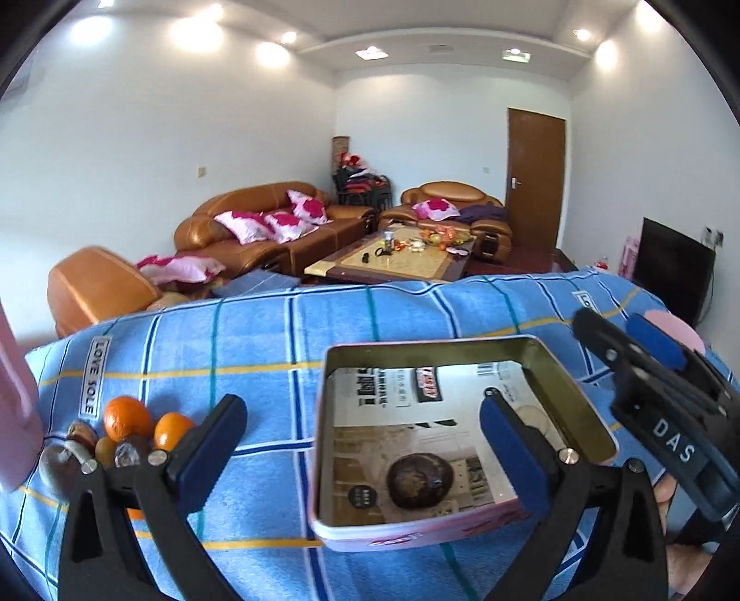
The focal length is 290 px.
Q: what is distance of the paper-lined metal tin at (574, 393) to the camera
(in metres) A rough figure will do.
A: Estimated at 0.17 m.
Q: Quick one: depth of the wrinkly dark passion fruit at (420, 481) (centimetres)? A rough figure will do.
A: It's 14 cm away.
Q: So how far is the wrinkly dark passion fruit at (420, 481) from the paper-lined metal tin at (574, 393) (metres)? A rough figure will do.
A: About 0.14 m, straight-line.
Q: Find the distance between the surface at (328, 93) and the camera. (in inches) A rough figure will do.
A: 129 in, roughly.
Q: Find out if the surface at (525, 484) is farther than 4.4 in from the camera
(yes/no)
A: No
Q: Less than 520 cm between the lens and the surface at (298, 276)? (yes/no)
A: Yes
